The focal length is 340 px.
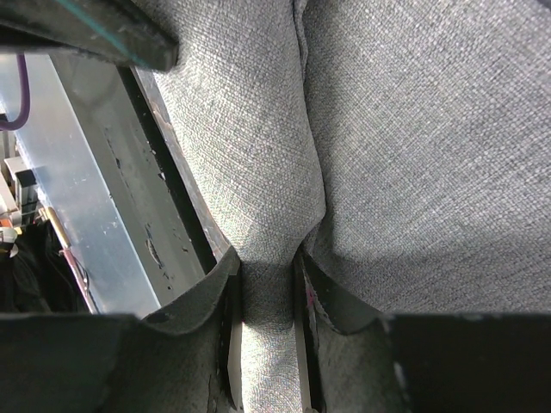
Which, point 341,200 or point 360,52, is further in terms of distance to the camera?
point 341,200

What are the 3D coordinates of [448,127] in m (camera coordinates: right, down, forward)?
(0.048, -0.022, 0.092)

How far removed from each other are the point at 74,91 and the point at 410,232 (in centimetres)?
30.6

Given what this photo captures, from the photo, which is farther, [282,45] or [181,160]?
[181,160]

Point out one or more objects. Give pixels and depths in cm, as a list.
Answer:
- napkin (387,155): 10.8 cm

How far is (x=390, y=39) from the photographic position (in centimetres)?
9.5

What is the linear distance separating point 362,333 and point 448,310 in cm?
8.7

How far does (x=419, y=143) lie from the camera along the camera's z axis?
0.099 m

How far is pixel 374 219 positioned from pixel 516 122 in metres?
0.052

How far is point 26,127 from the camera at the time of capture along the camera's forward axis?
1.665 ft

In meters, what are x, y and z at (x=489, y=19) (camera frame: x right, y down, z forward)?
(0.050, -0.044, 0.078)

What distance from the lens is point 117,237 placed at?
13.91 inches

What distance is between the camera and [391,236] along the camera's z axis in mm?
118

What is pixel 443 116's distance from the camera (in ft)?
0.302

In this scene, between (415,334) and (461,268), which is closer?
(415,334)

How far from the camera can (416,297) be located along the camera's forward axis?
0.119 meters

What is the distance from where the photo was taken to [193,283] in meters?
0.256
